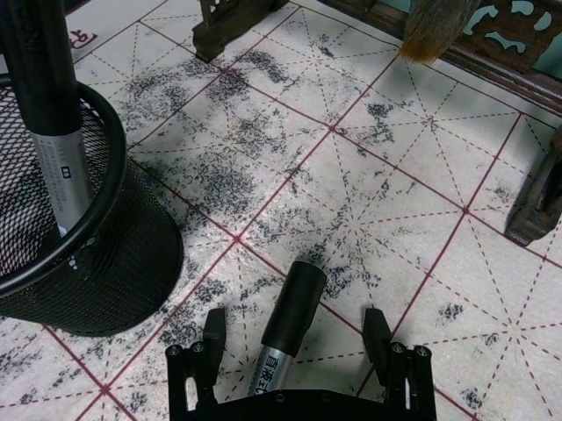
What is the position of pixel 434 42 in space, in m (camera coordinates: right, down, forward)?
(0.077, -0.084, 0.170)

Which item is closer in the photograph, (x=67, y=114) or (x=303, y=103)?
(x=67, y=114)

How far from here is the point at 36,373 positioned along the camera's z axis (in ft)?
0.560

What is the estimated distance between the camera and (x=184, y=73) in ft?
0.857

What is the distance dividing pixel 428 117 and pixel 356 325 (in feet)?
0.505

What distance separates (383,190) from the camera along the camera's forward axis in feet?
0.705

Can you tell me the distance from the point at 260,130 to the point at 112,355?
6.29 inches

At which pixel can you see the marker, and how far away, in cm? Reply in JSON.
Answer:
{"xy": [291, 317], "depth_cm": 16.7}

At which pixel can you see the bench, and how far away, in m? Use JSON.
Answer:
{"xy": [537, 200], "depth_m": 0.189}

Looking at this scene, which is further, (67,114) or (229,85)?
(229,85)

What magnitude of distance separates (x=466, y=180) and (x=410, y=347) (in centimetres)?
11.2

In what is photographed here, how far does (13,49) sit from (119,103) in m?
0.157

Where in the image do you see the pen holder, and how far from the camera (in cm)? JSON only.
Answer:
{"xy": [133, 264], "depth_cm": 14.6}

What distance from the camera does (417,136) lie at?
0.234m

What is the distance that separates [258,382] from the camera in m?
0.155

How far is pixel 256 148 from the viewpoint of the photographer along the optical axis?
22.9 centimetres

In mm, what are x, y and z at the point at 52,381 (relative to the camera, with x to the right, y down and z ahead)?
(-112, 85, 169)

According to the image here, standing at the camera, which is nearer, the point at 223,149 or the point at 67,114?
the point at 67,114

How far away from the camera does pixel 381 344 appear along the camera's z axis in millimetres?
142

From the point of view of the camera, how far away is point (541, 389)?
0.166 m
